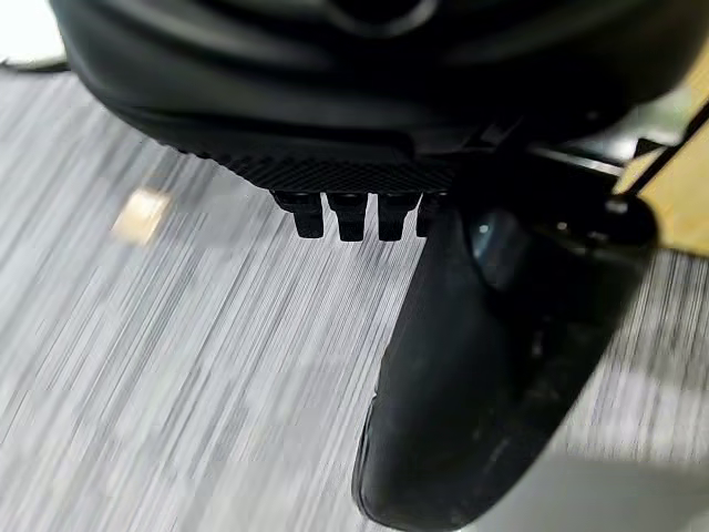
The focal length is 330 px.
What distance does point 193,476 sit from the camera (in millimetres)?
595

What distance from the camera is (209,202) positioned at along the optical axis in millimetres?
768

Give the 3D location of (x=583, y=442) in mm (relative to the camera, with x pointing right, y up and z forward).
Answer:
(313, -244, 503)

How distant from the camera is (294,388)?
2.004ft

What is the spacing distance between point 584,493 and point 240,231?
762 millimetres

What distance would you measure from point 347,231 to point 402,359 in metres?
0.099

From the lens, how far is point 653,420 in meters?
0.495

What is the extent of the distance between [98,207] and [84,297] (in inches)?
9.06

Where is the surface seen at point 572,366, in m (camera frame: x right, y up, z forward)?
(0.029, -0.013, 0.050)

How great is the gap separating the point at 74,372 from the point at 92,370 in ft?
0.144

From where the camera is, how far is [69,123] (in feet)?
3.099

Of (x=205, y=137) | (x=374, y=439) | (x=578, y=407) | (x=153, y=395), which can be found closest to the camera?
(x=205, y=137)

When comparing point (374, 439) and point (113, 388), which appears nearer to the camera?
point (374, 439)

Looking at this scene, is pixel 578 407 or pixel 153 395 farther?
pixel 153 395

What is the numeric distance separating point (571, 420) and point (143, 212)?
96.5 centimetres

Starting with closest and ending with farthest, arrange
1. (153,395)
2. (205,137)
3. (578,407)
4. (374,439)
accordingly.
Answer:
(205,137)
(374,439)
(578,407)
(153,395)

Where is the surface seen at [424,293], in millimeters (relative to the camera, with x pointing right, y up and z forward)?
(10, -3, 62)

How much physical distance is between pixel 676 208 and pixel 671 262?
162 mm

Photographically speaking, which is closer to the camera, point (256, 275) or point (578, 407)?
point (578, 407)

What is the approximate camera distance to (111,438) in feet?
2.114

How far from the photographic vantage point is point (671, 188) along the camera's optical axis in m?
0.406

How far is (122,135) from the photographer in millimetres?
882

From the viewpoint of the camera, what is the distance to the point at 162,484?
0.600 meters
